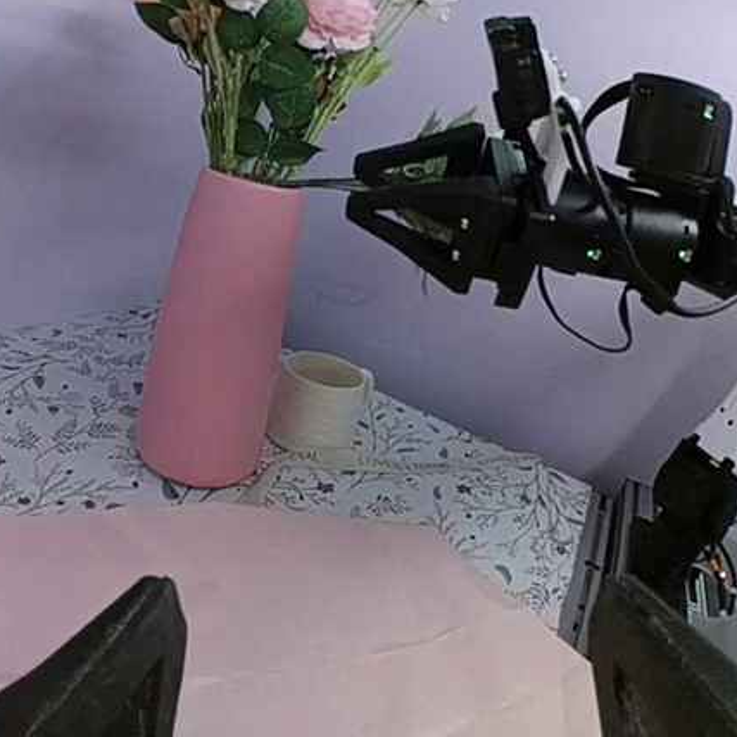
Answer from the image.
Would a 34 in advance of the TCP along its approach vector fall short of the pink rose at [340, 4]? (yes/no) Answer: No
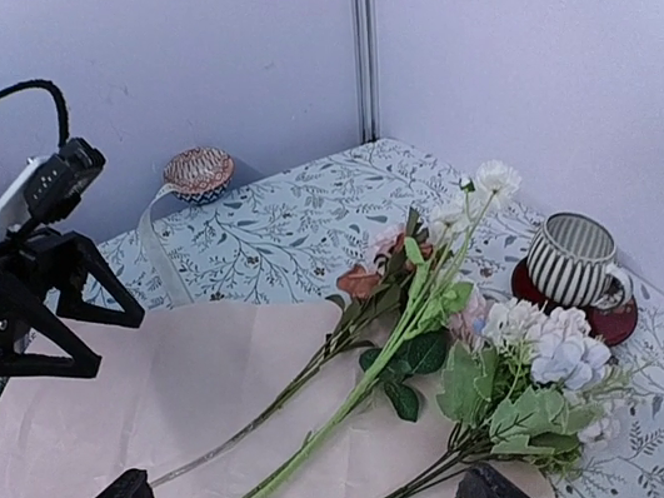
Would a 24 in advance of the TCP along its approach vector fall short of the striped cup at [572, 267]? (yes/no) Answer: No
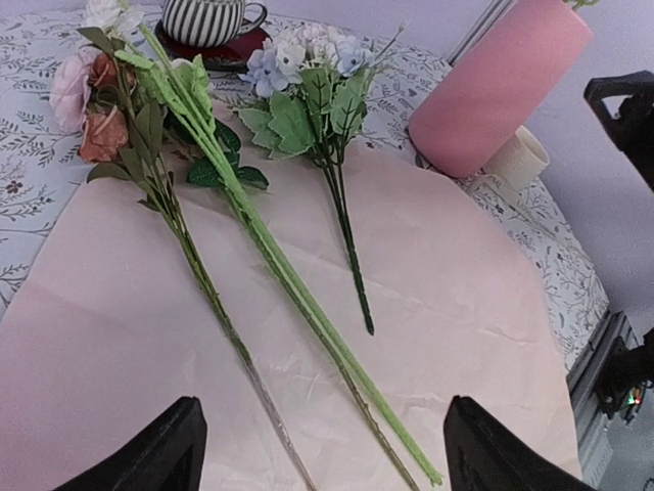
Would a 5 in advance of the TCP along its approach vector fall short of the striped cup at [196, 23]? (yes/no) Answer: Yes
